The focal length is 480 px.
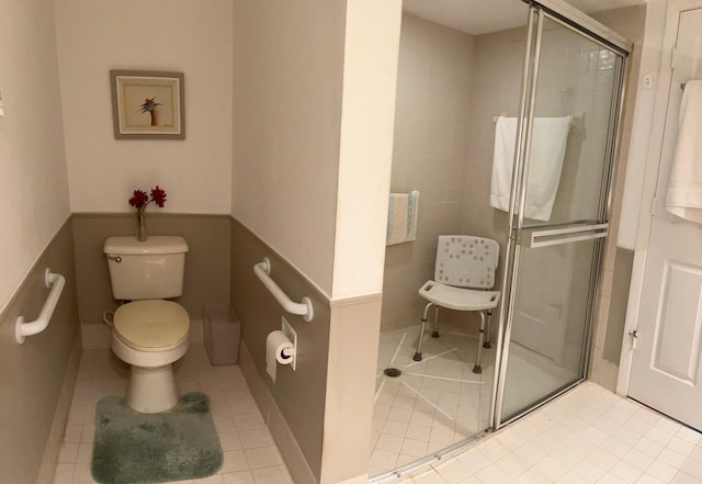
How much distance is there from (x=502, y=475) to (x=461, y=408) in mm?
515

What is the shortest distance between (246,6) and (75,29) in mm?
870

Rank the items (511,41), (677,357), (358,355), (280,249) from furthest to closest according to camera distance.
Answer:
1. (511,41)
2. (677,357)
3. (280,249)
4. (358,355)

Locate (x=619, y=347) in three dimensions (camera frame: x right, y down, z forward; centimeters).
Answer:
(144, 57, 255)

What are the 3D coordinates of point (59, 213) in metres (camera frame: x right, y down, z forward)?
(-1.37, -0.13, 2.23)

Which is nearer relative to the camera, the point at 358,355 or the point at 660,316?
the point at 358,355

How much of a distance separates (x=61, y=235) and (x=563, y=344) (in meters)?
2.57

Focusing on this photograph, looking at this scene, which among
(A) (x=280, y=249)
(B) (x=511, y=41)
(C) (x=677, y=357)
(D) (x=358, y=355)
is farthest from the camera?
(B) (x=511, y=41)

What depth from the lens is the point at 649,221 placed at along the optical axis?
7.80ft

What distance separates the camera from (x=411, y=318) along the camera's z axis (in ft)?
10.7

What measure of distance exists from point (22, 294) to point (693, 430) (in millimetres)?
2855

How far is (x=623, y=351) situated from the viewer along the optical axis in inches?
99.3

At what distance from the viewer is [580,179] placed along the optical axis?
2369 mm

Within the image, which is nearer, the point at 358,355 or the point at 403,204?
the point at 358,355

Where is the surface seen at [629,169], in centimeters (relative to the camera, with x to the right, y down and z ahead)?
(143, -37, 244)

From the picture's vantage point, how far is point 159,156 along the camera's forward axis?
264 cm

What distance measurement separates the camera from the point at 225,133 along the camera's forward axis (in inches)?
107

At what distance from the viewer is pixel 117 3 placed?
95.8 inches

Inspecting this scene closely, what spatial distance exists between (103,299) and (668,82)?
315 cm

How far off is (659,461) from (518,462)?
636 mm

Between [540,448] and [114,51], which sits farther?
[114,51]

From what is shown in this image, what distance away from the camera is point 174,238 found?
2.64m

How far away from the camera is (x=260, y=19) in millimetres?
2129
